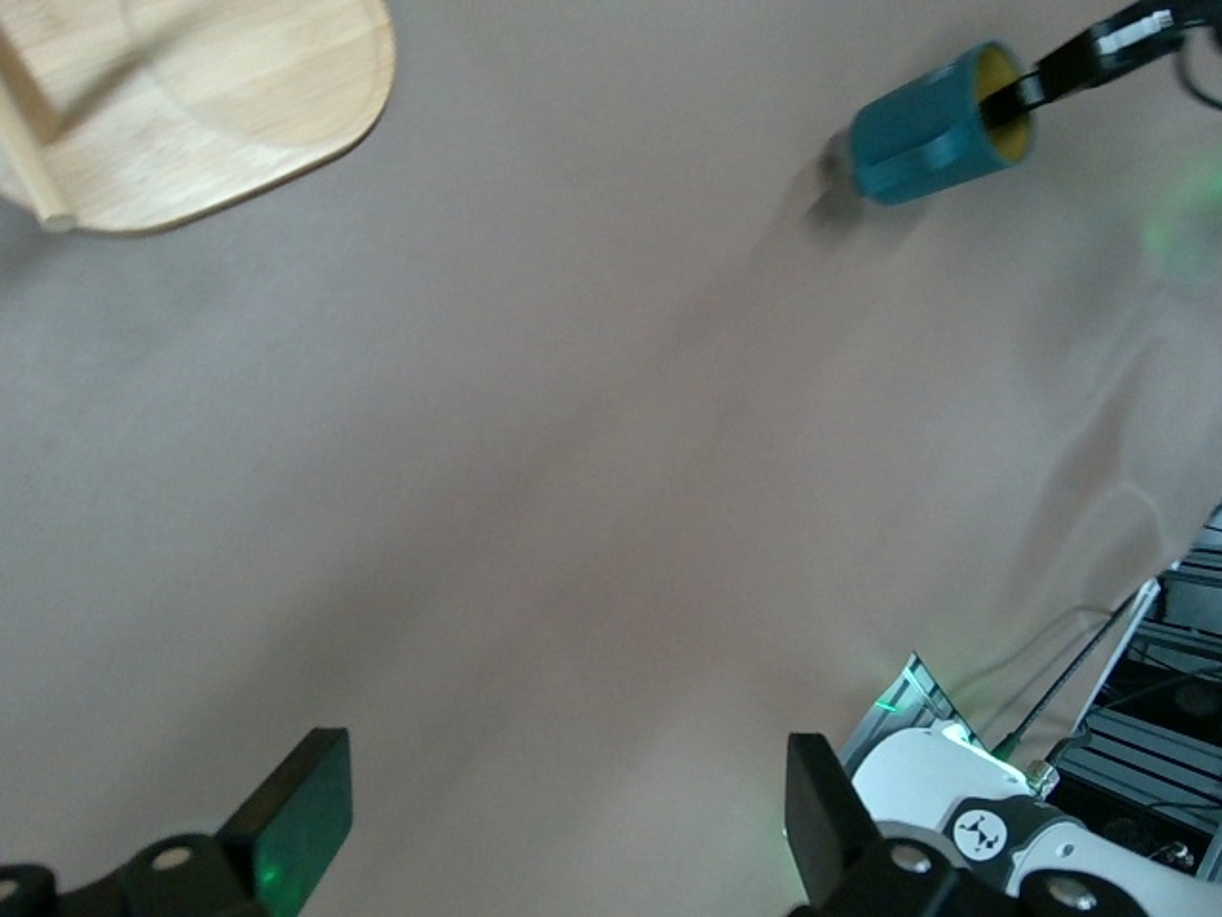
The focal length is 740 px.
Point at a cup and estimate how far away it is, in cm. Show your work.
Location: (923, 142)
Endpoints: (922, 77), (957, 184)
Span in the image = sqrt((957 - 922)^2 + (184 - 77)^2) = 113 px
Real span ≈ 7.5 cm
Depth = focal length * real span / span in the image = 740 * 7.5 / 113 = 49.1 cm
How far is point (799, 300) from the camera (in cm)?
57.1
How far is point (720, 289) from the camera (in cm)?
53.6
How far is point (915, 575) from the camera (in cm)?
64.8
